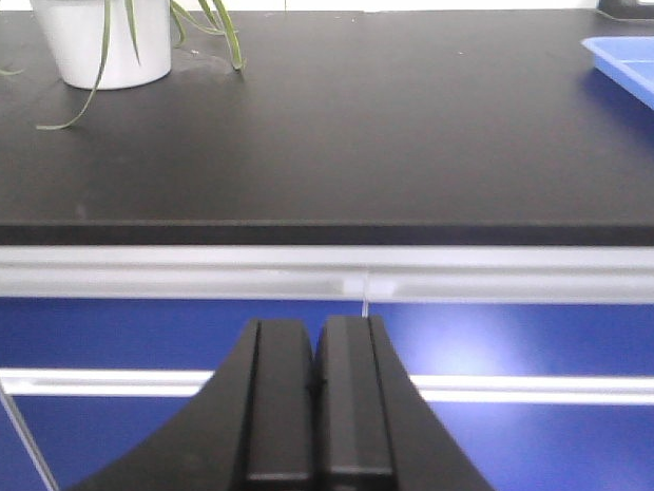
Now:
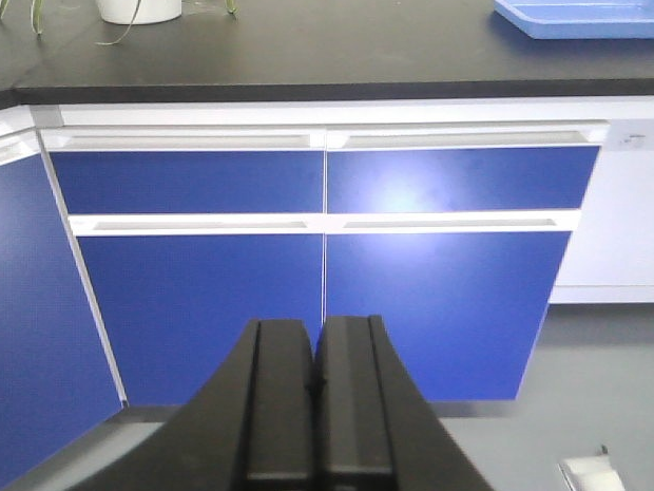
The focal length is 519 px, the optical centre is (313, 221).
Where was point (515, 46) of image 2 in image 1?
[650, 143]
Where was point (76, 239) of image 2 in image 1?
[11, 398]
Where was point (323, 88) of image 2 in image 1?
[368, 229]
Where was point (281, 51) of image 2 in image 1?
[302, 146]
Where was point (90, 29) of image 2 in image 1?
[43, 96]
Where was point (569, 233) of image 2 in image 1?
out of view
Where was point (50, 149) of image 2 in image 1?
out of view
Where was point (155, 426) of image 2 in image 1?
out of view
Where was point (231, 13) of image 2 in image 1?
[237, 70]
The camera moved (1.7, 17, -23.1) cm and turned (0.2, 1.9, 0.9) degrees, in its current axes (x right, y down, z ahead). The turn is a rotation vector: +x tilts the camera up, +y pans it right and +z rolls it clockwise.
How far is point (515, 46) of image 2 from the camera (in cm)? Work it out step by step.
In image 1: (650, 143)
Lens distortion: small
With the camera's turn undone = (650, 143) rotated by (-0.2, -1.9, -0.9) degrees = (625, 141)
Disparity in x = 625 - 515 = 110 px
Pixels from centre = 625 - 313 = 312 px
Depth = (focal length · move right - pixels from centre · move ahead) / disparity = (519 · 1.7 - 312 · (-23.1)) / 110 = (882.3 - (-7207.2)) / 110 = 8089.5 / 110 = 73.5 cm
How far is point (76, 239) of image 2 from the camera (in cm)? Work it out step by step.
In image 1: (11, 398)
Lens distortion: small
With the camera's turn undone = (11, 398) rotated by (-0.2, -1.9, -0.9) degrees = (-10, 409)
Disparity in y = 409 - 239 = 170 px
Pixels from centre = 409 - 221 = 188 px
Depth = (focal length · move down - pixels from centre · move ahead) / disparity = (519 · 17 - 188 · (-23.1)) / 170 = (8823 - (-4342.8)) / 170 = 13165.8 / 170 = 77.4 cm
